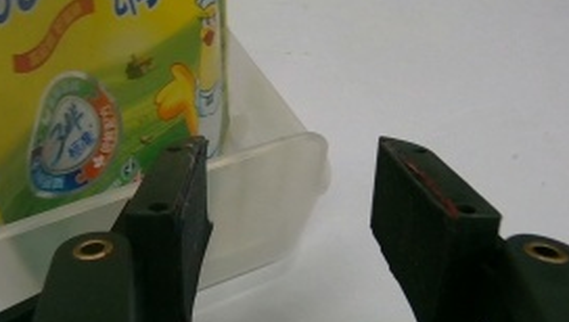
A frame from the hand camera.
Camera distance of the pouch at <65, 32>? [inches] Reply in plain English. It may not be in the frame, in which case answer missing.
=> Estimated at 5.2 inches.
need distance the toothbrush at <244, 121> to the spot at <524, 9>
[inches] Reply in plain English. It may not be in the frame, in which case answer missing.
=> missing
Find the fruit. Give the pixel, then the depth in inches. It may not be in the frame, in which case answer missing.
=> missing
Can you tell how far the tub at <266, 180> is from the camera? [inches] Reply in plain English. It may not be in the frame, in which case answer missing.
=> Around 6.2 inches.
